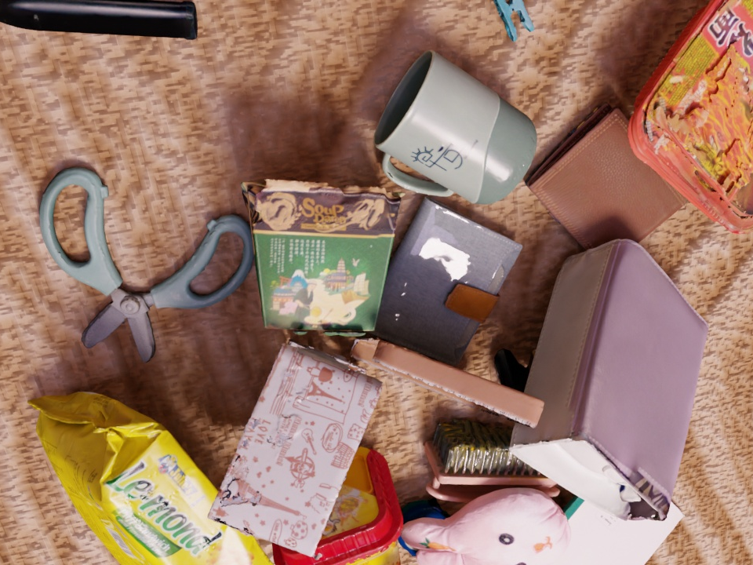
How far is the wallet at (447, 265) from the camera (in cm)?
63.2
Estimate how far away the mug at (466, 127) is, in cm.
56.9
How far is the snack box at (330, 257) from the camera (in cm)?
54.3
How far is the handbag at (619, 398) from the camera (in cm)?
61.5
